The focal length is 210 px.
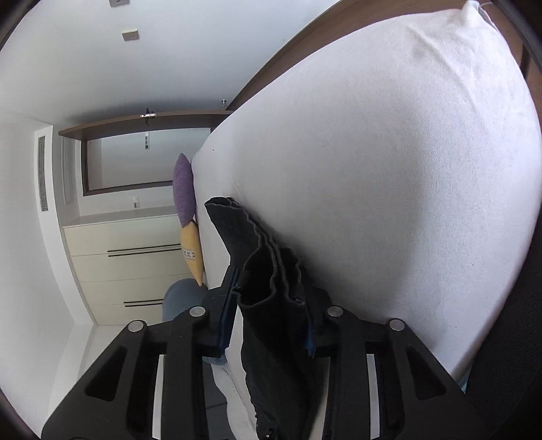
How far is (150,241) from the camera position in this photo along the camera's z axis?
2.142 metres

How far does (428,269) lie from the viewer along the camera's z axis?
58 mm

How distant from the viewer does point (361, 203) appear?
85 mm

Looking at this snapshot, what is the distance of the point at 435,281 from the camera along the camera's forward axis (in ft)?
0.180

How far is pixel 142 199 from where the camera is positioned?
7.686ft

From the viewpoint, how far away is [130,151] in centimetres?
238.1

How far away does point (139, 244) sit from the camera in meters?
2.101

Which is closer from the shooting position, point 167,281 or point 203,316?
point 203,316

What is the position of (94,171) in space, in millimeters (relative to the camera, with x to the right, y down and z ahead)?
(-2493, -730, 2162)

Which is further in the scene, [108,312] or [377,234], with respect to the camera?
[108,312]

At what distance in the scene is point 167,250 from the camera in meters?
2.227

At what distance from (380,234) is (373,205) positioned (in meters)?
0.013

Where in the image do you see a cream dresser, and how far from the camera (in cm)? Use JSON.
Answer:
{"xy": [135, 264], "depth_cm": 212.0}

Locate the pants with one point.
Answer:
(267, 271)

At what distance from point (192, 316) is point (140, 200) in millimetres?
2804

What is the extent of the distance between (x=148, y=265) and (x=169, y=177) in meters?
1.238

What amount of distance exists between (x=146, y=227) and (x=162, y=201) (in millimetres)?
441

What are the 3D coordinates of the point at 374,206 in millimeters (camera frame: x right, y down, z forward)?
(44, -7, 79)

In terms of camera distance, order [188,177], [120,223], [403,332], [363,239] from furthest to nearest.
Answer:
[120,223]
[188,177]
[363,239]
[403,332]
